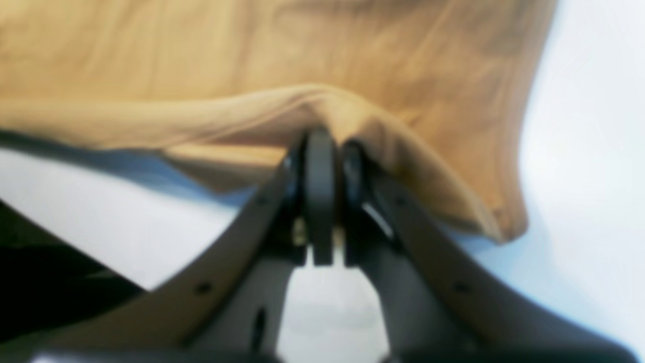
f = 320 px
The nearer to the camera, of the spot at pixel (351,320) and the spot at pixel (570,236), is the spot at pixel (570,236).
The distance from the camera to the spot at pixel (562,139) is 15.0 cm.
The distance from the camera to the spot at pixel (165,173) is 26.3 cm.
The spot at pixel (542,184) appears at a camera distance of 15.4 cm.
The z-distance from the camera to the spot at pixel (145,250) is 27.6 cm.
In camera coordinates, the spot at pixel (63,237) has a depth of 32.5 cm.
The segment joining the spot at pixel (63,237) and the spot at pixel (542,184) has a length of 40.4 cm.
